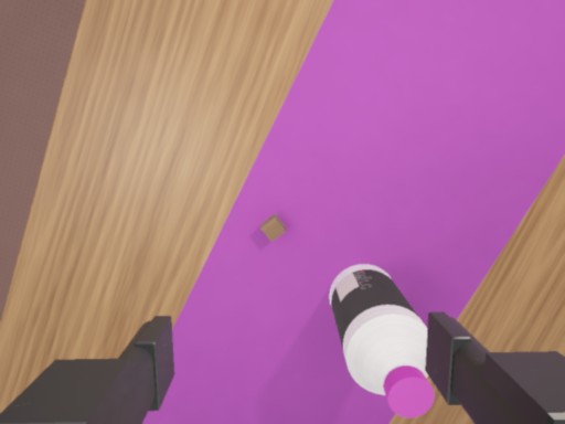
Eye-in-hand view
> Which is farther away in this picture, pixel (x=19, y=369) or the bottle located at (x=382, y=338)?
pixel (x=19, y=369)
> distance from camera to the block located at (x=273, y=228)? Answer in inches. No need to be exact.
15 in
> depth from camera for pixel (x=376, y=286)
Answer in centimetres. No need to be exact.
35 cm
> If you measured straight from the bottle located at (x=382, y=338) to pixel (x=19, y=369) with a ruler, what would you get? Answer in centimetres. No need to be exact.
40 cm
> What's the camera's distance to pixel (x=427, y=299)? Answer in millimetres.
413 mm
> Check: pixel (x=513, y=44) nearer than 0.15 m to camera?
no
